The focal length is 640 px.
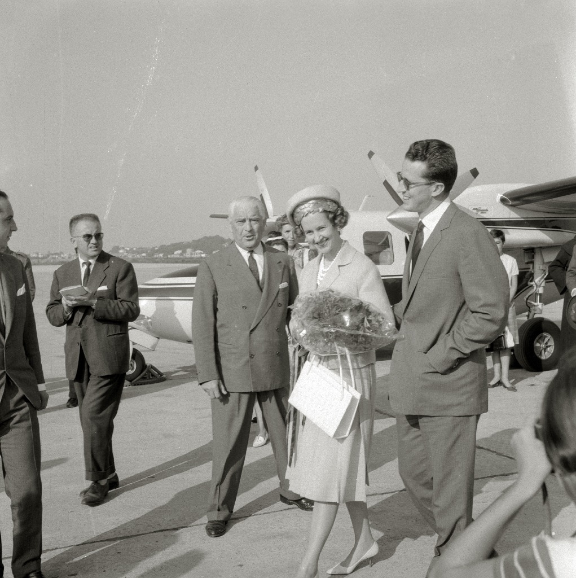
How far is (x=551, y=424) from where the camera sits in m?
1.11

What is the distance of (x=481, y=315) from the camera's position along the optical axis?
2793 millimetres

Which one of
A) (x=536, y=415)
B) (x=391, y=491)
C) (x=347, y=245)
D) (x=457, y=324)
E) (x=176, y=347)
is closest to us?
(x=536, y=415)

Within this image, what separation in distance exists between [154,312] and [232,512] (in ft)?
18.6

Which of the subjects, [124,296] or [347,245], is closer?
[347,245]

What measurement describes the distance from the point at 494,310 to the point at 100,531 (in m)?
2.66

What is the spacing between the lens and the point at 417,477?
3.08 m

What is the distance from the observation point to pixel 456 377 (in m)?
2.92

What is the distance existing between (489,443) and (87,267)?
362 cm

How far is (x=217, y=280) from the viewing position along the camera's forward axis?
12.8ft

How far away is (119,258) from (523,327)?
20.8 feet

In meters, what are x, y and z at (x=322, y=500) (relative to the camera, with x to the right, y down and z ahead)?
(0.16, 1.01, 3.05)

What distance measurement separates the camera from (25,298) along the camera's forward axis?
327 cm

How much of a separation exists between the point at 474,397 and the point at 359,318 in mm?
639

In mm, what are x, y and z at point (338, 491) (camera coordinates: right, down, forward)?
(240, 970, 3064)

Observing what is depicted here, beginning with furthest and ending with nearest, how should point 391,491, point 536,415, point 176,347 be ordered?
point 176,347 → point 391,491 → point 536,415

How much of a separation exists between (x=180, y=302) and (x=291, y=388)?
220 inches

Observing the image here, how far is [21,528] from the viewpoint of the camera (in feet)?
9.86

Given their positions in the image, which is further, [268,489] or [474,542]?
[268,489]

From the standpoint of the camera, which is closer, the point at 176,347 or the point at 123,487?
the point at 123,487

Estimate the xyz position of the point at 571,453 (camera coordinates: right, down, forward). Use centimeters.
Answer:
(48, 28, 109)

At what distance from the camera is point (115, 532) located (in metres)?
3.82

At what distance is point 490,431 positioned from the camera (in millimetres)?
5840
